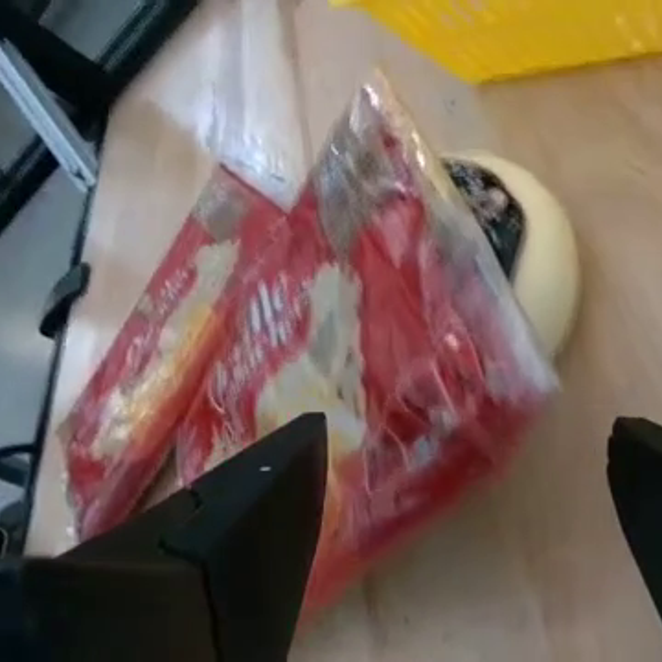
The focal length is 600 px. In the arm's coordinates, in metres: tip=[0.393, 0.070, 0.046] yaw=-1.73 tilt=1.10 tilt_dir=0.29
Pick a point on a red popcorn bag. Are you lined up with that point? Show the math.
Red popcorn bag: pixel (129, 410)
Spot straight below the gripper: (464, 435)
Offset right in the image: about -0.187 m
Offset up in the image: about 0.067 m
Image right, in the arm's axes = (cos(yaw), sin(yaw)) = (cos(-1.73), sin(-1.73)) = (-0.159, -0.987)
Image up, in the arm's axes = (-sin(yaw), cos(yaw)) = (0.987, -0.159)
Move = offset right * image right + offset up * image up = -0.187 * (-0.159, -0.987) + 0.067 * (0.987, -0.159) = (0.096, 0.174) m
Target = tip + move = (0.393, 0.070) + (0.096, 0.174) = (0.489, 0.244) m
Length of the move = sqrt(0.096^2 + 0.174^2) = 0.199 m
Lined up (within 0.02 m)? 0.199 >= 0.02, so no
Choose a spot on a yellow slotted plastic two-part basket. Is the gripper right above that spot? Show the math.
Yellow slotted plastic two-part basket: pixel (491, 39)
Spot straight below the gripper: (464, 435)
Offset right in the image: about 0.011 m
Offset up in the image: about 0.128 m
Image right, in the arm's axes = (cos(yaw), sin(yaw)) = (cos(-1.73), sin(-1.73)) = (-0.159, -0.987)
Image up, in the arm's axes = (-sin(yaw), cos(yaw)) = (0.987, -0.159)
Move = offset right * image right + offset up * image up = 0.011 * (-0.159, -0.987) + 0.128 * (0.987, -0.159) = (0.125, -0.031) m
Target = tip + move = (0.393, 0.070) + (0.125, -0.031) = (0.518, 0.039) m
Length of the move = sqrt(0.125^2 + (-0.031)^2) = 0.129 m
Lined up (within 0.02 m)? 0.129 >= 0.02, so no
